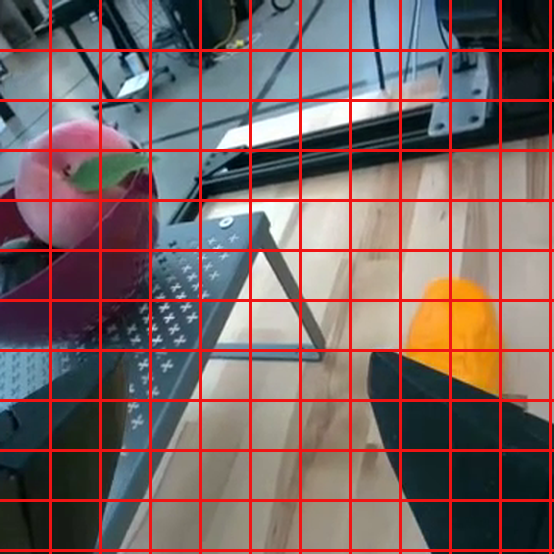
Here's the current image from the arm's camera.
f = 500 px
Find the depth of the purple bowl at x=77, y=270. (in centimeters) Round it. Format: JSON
{"result_cm": 23}
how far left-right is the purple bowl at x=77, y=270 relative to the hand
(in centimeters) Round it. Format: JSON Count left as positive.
{"left_cm": 7}
